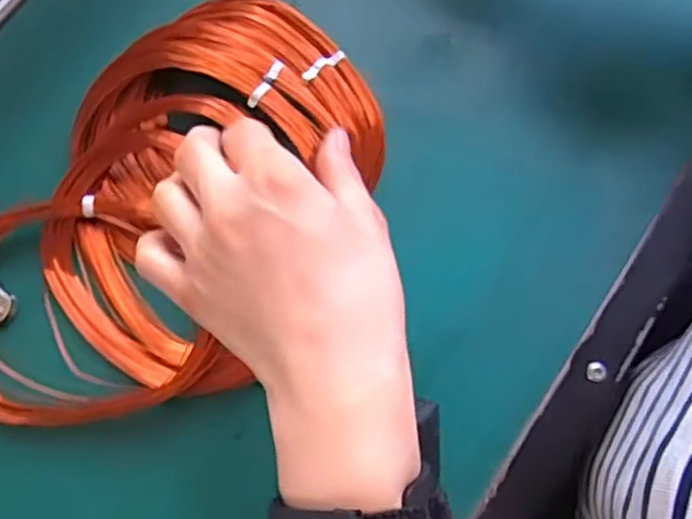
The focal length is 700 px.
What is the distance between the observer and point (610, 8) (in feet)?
1.45

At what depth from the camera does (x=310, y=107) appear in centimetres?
38.5

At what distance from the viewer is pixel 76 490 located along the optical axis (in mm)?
367

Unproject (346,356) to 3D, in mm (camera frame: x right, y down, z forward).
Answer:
(0, 33, 240)

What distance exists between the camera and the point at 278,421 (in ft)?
0.83

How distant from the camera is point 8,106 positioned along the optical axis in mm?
438

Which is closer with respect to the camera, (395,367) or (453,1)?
(395,367)

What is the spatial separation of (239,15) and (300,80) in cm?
5.9

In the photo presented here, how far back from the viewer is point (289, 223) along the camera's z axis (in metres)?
0.25

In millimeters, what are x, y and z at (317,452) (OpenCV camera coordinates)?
(-10, 65, 238)

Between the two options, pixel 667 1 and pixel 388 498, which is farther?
pixel 667 1

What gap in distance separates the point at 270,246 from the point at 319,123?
6.00 inches

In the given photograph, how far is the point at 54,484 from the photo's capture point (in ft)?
1.21

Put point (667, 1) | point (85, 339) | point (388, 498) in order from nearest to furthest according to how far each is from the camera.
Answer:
point (388, 498), point (85, 339), point (667, 1)

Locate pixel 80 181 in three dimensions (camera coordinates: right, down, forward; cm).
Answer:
(-14.6, -4.3, 37.7)

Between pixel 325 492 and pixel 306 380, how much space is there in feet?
0.12

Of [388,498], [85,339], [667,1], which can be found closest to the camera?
[388,498]

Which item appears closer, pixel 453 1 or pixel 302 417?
pixel 302 417

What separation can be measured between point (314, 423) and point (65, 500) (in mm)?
200

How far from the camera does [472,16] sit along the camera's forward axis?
0.44 metres

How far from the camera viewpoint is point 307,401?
242mm

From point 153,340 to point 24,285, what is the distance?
0.271ft

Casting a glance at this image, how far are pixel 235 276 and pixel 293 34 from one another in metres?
0.20
